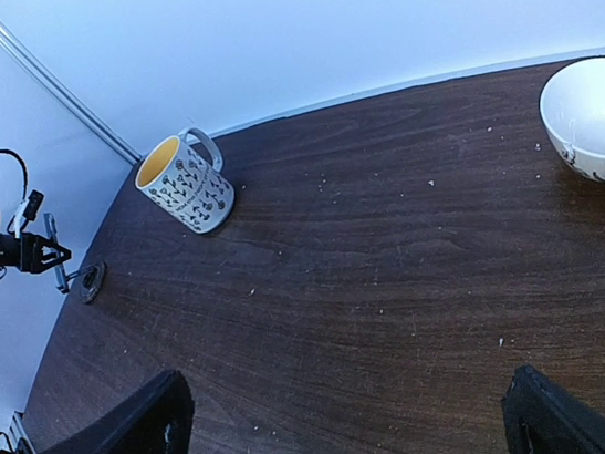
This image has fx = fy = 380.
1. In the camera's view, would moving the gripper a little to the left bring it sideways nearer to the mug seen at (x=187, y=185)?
Yes
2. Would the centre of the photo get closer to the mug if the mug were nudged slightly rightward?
Yes
